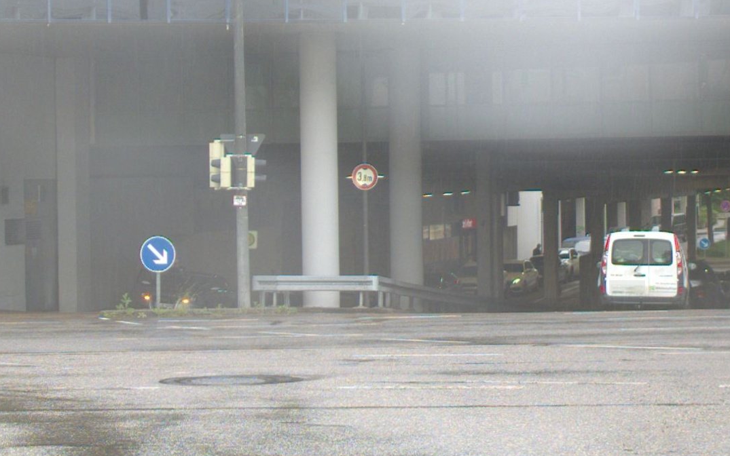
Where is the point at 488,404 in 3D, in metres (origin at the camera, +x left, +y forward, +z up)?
(-0.90, 17.10, -1.28)

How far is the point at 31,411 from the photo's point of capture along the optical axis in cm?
1687

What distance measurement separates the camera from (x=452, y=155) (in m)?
69.0

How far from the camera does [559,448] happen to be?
1379cm

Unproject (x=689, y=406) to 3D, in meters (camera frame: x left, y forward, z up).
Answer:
(-2.30, 16.68, -1.26)

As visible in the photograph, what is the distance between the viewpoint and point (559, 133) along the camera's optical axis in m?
57.5

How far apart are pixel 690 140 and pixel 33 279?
1999cm

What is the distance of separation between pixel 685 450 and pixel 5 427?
185 inches

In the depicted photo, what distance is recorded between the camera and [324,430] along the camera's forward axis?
50.2 feet

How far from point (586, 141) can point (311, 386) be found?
160ft

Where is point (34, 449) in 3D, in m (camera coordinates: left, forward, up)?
(2.01, 14.15, -1.34)

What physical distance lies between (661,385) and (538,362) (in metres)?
3.20

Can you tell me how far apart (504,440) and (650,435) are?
966 millimetres

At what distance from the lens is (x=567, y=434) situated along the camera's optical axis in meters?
14.4

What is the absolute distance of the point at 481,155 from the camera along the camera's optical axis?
68.8 metres

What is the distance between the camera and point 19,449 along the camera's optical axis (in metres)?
14.1

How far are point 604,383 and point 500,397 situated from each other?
133cm

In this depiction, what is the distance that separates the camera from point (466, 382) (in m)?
19.5
